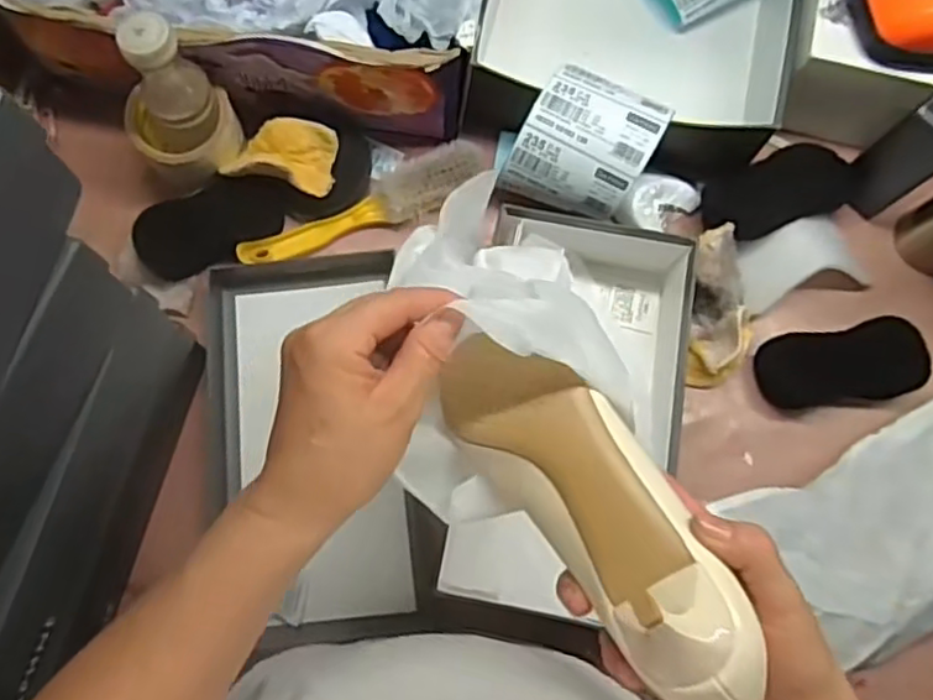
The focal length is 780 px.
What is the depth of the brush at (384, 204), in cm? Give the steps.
Opposite edges: (248, 264), (477, 143)
Physical size across the line of sight ≈ 22.9 cm
Apparent size = √((477 - 248)² + (264 - 143)²) = 259 px
Depth = focal length · physical size / apparent size = 780 · 22.9 / 259 = 69.0 cm
